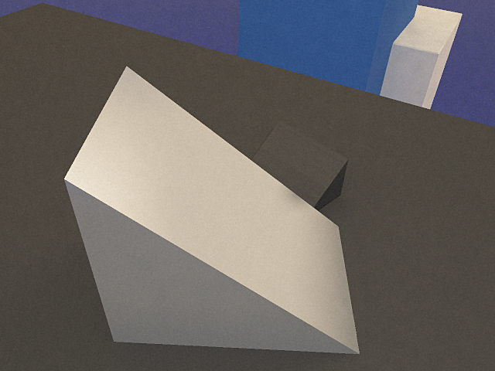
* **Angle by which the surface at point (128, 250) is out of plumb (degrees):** 0 deg
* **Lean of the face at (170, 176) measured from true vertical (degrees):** 49 deg
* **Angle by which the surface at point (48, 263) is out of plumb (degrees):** 90 deg
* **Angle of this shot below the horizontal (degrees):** 40 deg
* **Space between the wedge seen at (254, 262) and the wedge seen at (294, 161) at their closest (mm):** 5 mm
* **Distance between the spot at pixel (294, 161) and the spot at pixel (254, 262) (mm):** 144 mm
